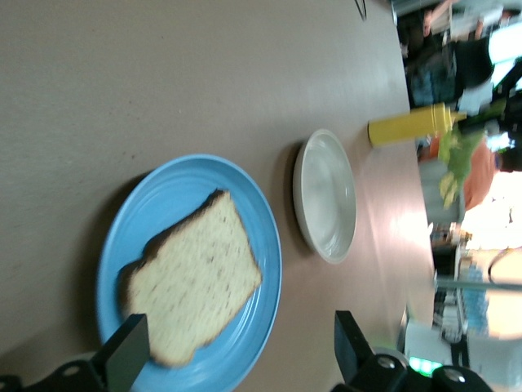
<question>Where's the plate at pixel (164, 197) relative to the claw, left or right?</question>
<answer>left</answer>
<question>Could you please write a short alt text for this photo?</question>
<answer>A sideways view of a tabletop with a slice of bread on a blue plate, a white dish and a yellow bottle, seen from a gripper.</answer>
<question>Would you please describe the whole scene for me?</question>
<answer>A slice of bread sits on a blue plate on a table, with a white dish, a yellow bottle and something green and leafy further along. The black fingers of a gripper reach in at the edge of the view. The background is a blurry, cluttered room, and the picture appears to be turned on its side.</answer>
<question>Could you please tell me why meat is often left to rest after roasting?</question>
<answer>Resting helps the meat hold on to more of its juices when it is cut.</answer>
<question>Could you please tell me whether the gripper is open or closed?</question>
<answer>The gripper is open, with its two black fingers spread apart.</answer>
<question>How far ahead along the tool axis is the plate at pixel (164, 197) from the TCP?</question>
<answer>about 95 millimetres</answer>
